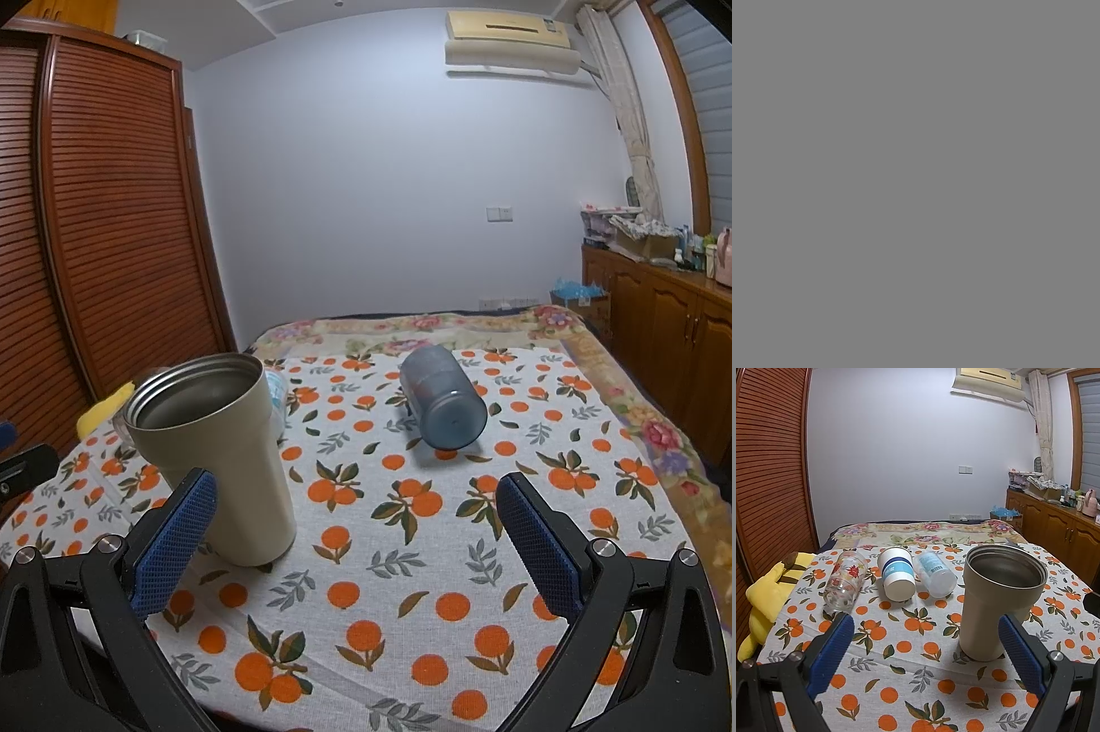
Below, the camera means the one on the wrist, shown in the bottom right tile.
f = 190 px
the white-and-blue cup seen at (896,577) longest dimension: 103 millimetres.
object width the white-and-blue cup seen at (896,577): 55 millimetres.
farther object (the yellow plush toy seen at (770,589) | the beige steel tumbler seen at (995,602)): The yellow plush toy.
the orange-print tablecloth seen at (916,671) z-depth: 215 millimetres.
